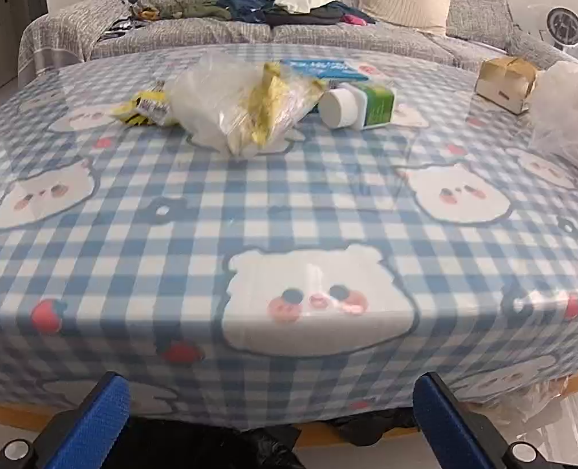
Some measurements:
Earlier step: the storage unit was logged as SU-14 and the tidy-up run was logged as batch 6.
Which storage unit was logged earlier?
SU-14
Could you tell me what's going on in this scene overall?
A table with a blue and white cloth showing cartoon animal faces fills most of the view, with some packets, crumpled plastic and small containers towards its far side. Behind it is a grey sofa with clothes piled on it. Two dark gripper fingers reach in from the bottom of the photo.
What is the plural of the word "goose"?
Geese
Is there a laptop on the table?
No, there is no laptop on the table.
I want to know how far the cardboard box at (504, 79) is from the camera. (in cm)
45.6 centimeters
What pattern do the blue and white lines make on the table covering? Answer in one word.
Checked
